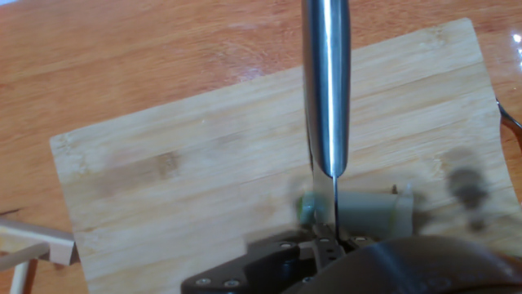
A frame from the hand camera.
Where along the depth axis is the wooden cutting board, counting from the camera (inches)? 11.0 inches
